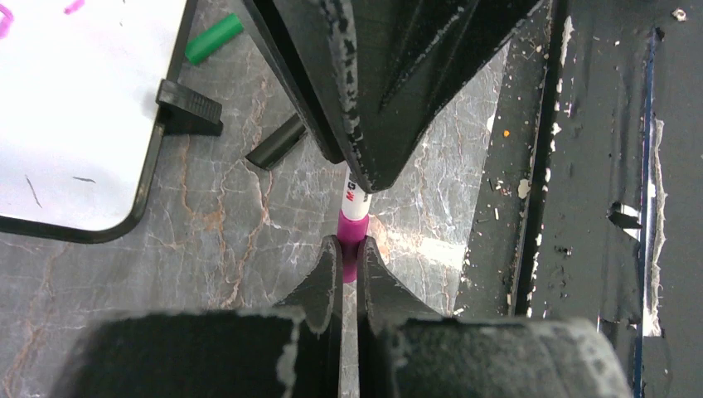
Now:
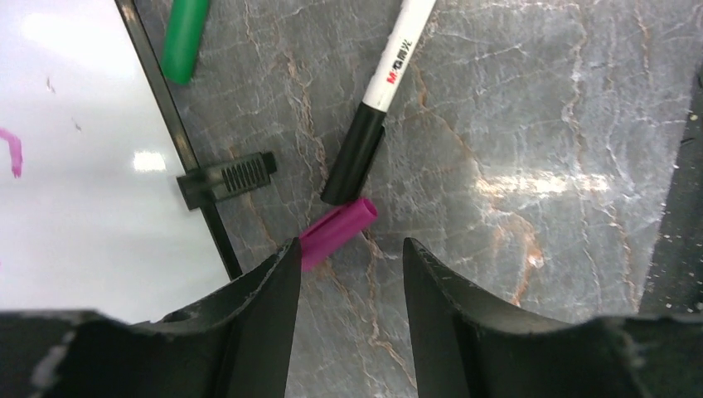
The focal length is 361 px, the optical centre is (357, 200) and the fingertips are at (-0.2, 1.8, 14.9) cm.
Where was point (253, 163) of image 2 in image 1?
[214, 107]
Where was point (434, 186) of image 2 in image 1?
[326, 181]
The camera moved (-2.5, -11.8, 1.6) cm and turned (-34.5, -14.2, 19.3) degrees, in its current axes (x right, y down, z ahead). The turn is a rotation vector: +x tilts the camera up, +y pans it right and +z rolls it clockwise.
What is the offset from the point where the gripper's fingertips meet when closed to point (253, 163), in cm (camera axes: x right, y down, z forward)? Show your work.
In image 1: (214, 107)
Lens distortion: small
Without the rotation = (214, 107) rotated by (34.5, 14.2, -19.3) degrees = (206, -116)
Shift in y = -116 - 163 = -279 px
Pixels from centre = -116 - 200 = -316 px
Depth = (focal length * move down - pixels from centre * move ahead) / shift = (361 * (-11.8) - (-316) * 1.6) / (-279) = (-4259.8 - (-505.6)) / (-279) = -3754.2 / (-279) = 13.5 cm
Right of the camera = (x - centre x) * depth / focal length = (253 - 357) * 13.5 / 361 = -3.9 cm
Down from the camera = (y - centre y) * depth / focal length = (163 - 200) * 13.5 / 361 = -1.4 cm
Offset = (right, down, depth) - fingertips = (-3.9, -1.4, 13.5) - (-0.2, 1.8, 14.9) = (-3.7, -3.2, -1.4) cm
Between the fingers? no
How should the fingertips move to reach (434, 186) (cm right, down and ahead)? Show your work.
In image 1: (326, 181)
Lens distortion: small
Without the rotation = (326, 181) rotated by (34.5, 14.2, -19.3) degrees = (371, -76)
Shift in y = -76 - 186 = -262 px
Pixels from centre = -76 - 200 = -276 px
Depth = (focal length * move down - pixels from centre * move ahead) / shift = (361 * (-11.8) - (-276) * 1.6) / (-262) = (-4259.8 - (-441.6)) / (-262) = -3818.2 / (-262) = 14.6 cm
Right of the camera = (x - centre x) * depth / focal length = (434 - 357) * 14.6 / 361 = 3.1 cm
Down from the camera = (y - centre y) * depth / focal length = (186 - 200) * 14.6 / 361 = -0.6 cm
Offset = (right, down, depth) - fingertips = (3.1, -0.6, 14.6) - (-0.2, 1.8, 14.9) = (3.3, -2.4, -0.3) cm
Between the fingers? no
